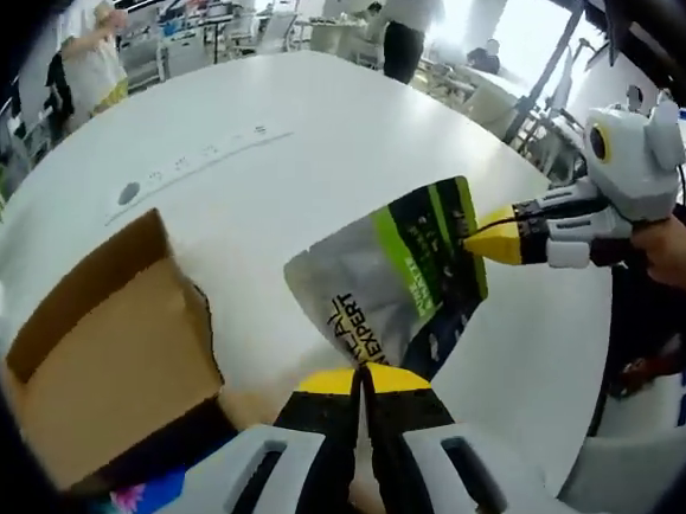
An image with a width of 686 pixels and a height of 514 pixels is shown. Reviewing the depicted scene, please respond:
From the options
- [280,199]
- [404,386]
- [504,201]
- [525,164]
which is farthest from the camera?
[525,164]

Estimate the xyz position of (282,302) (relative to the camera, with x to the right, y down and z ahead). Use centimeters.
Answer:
(-4.8, 3.6, 19.1)

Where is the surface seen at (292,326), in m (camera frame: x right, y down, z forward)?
(-0.039, 0.052, 0.181)

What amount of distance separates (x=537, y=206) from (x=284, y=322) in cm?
21.5

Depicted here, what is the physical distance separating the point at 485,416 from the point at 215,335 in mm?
225

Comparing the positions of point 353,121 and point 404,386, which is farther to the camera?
point 353,121

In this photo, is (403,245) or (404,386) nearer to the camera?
(404,386)

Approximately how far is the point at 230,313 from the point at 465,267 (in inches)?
7.27

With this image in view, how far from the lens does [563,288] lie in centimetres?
23.7

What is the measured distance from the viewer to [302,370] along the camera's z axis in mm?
164

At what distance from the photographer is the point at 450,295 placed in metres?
0.164

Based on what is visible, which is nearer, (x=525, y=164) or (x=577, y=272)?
(x=577, y=272)

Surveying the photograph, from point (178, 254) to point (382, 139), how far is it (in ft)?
1.039

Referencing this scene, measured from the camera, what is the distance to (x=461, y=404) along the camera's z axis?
0.157m

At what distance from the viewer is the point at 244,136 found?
31.2 cm

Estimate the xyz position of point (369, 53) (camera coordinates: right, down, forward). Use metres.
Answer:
(0.233, -2.250, 2.089)

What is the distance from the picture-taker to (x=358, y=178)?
286 mm

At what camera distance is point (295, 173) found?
0.278m

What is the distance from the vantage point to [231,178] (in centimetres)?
26.1

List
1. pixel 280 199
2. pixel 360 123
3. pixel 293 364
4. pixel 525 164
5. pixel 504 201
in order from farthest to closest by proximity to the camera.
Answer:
pixel 525 164 > pixel 360 123 > pixel 504 201 > pixel 280 199 > pixel 293 364

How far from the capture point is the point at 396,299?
13.7 cm

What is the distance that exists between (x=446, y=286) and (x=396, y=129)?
0.321 m

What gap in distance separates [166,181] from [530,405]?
0.469 m
